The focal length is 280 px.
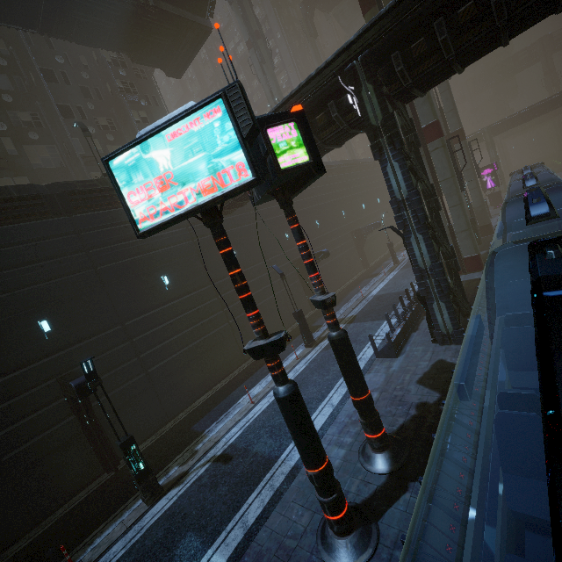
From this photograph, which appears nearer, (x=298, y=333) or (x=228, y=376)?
(x=228, y=376)

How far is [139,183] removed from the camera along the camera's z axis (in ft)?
16.4

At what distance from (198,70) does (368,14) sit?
62.1 metres

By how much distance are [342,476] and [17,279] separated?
1487cm

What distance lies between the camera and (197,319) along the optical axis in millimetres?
17688

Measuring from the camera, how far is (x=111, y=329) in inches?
564

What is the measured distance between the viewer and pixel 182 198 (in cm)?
493

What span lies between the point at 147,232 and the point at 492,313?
547 inches

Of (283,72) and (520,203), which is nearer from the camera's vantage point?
(520,203)

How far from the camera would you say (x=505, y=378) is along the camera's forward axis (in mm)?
6277

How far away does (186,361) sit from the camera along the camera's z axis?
16688 mm

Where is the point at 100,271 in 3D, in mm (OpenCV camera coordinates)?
(-9282, -474, 14453)

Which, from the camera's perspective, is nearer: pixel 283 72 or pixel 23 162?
pixel 23 162

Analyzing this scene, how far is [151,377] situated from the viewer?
1521 centimetres

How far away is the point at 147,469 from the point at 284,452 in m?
4.94

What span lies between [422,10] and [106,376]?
18.9m

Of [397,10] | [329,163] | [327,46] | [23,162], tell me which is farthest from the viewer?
[327,46]

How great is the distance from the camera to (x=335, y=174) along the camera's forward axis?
116 ft

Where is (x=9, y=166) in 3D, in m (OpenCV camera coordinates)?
(-19.40, -8.18, 20.06)

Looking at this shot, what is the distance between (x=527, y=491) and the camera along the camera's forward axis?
9.25ft

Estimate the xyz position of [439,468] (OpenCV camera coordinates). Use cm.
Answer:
(358, 424, 636)

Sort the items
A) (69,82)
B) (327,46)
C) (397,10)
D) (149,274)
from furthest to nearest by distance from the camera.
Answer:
(327,46) > (69,82) > (149,274) > (397,10)

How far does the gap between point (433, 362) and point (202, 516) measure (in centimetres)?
985
